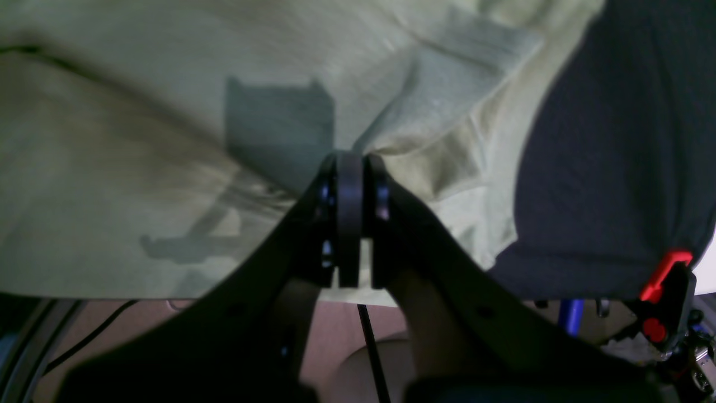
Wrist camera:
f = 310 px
> What's the distance from my viewpoint to point (529,40)? A rough figure will do. Use a full sentence.
In this image, the depth of point (529,40) is roughly 16 cm.
> i need the depth for the red clamp seen at (666,268)
A rough figure will do. Use a full sentence.
The red clamp seen at (666,268) sits 28 cm from the camera.
> Which is nearest the camera out of the T-shirt seen at (139,112) and point (524,216)? Use a full sentence.
Looking at the T-shirt seen at (139,112) and point (524,216), what sits nearer the lens is the T-shirt seen at (139,112).
> How far apart, point to point, are point (650,328) and the T-shirt seen at (139,112)? A rough figure will do. Use a full sentence.
distance from point (650,328) to the T-shirt seen at (139,112) is roughly 46 cm
> Note to self: check how much farther point (650,328) is from the camera than point (556,173). A rough figure will do. Use a full sentence.
Behind point (556,173), at a greater camera distance, sits point (650,328), by 10 cm.
> does point (337,132) exceed 40 cm in distance from the camera
Write 1 for yes and 0 for no.
0
